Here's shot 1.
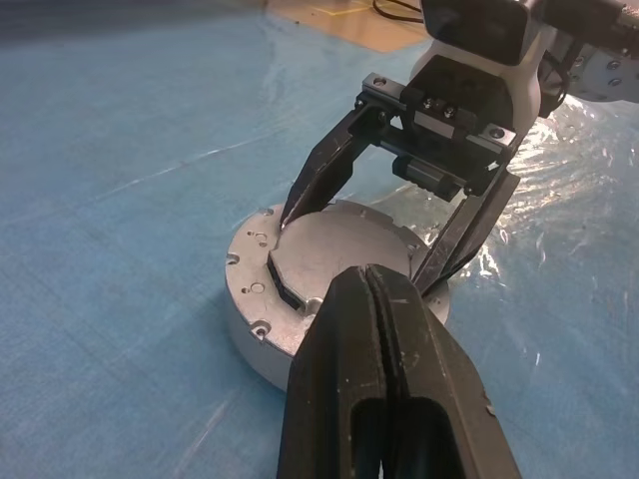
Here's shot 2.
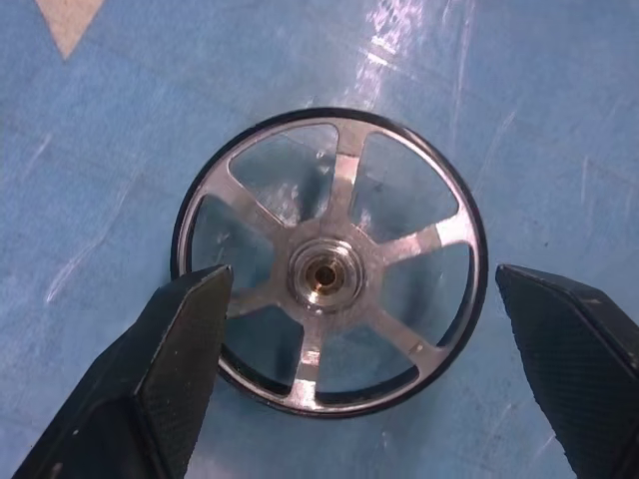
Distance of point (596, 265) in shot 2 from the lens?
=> It's 153 mm away.
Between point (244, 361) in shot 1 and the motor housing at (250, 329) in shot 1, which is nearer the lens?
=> It's the motor housing at (250, 329) in shot 1.
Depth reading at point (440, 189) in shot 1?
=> Estimated at 193 mm.
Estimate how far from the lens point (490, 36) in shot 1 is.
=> 148 mm or so.
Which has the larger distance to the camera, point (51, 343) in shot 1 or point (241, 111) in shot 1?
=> Point (241, 111) in shot 1 is deeper.
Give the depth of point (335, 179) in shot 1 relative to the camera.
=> I'd estimate 191 mm.
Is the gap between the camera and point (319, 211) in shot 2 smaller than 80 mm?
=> no
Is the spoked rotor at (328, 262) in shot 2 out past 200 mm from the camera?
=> no
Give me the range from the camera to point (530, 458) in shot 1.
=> Its depth is about 156 mm.
